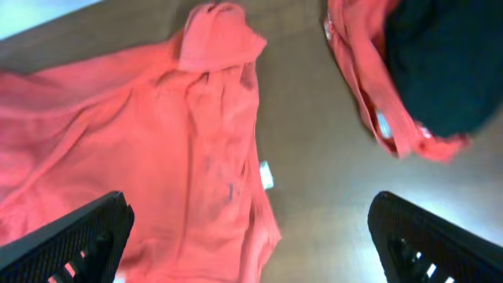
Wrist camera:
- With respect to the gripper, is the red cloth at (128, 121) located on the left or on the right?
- Left for the red cloth at (128, 121).
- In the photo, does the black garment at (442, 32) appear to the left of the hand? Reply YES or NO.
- NO
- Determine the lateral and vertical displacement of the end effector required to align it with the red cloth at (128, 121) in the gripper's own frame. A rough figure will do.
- Go 21 centimeters left and 8 centimeters down.
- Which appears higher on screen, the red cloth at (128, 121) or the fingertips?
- The red cloth at (128, 121) is higher in the photo.
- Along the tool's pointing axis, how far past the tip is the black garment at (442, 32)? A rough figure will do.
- 24 centimeters forward.
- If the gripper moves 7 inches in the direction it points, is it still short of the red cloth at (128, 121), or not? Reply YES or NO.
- YES
